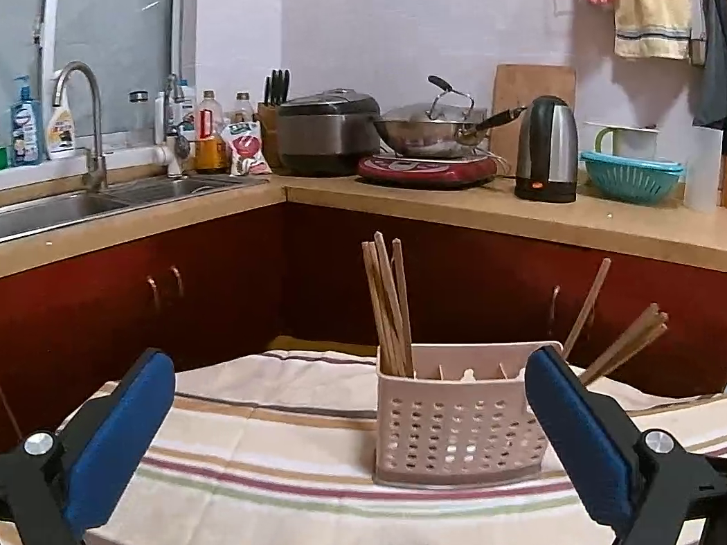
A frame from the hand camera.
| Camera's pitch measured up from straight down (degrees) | 71 deg |
